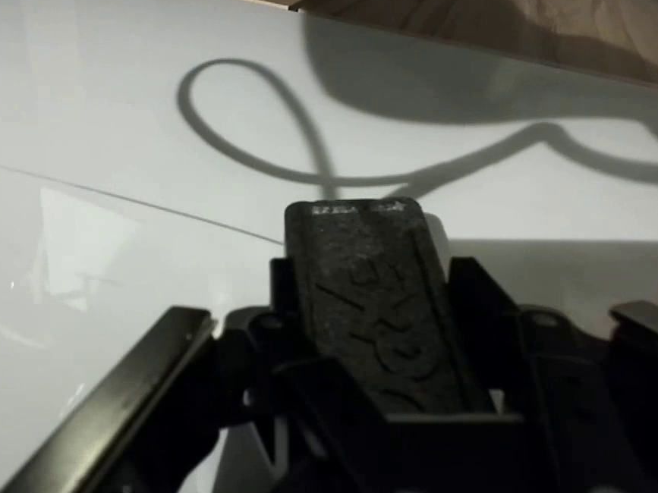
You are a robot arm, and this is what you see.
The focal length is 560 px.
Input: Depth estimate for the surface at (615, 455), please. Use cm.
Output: 8.2 cm
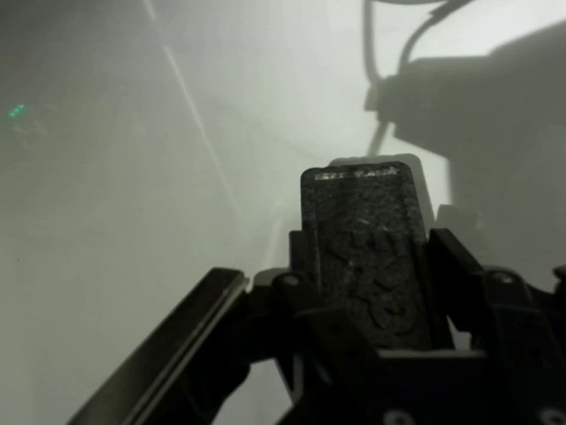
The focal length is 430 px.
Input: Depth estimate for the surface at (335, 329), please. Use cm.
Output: 9.4 cm
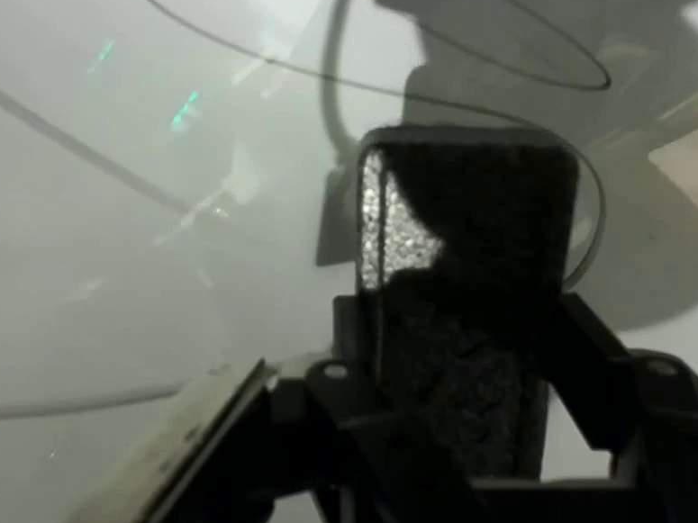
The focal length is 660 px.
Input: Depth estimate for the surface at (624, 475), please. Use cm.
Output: 11.1 cm
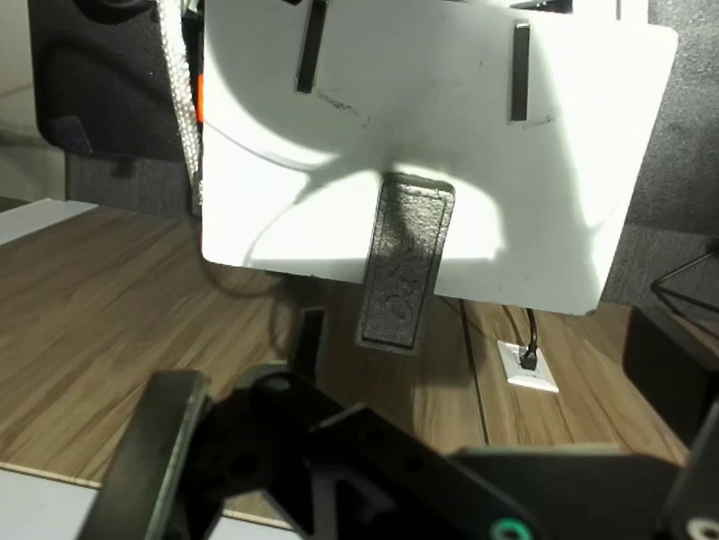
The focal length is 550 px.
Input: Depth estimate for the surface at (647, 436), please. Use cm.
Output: 82.0 cm
